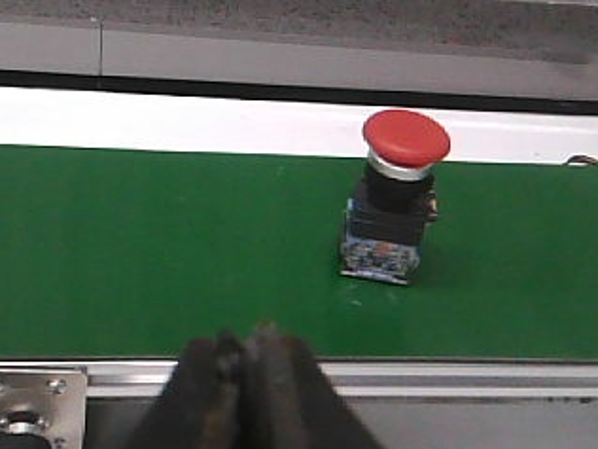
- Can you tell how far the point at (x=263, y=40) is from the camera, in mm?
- 660 millimeters
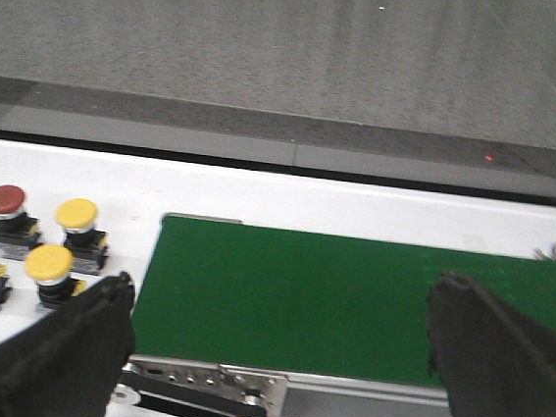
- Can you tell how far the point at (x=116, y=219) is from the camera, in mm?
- 561 millimeters
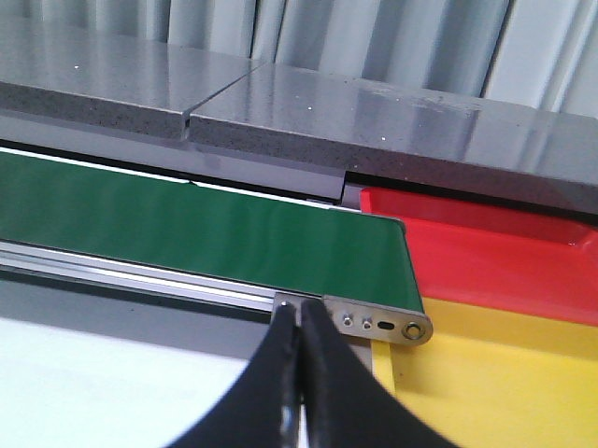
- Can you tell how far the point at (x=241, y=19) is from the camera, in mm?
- 1077 millimeters
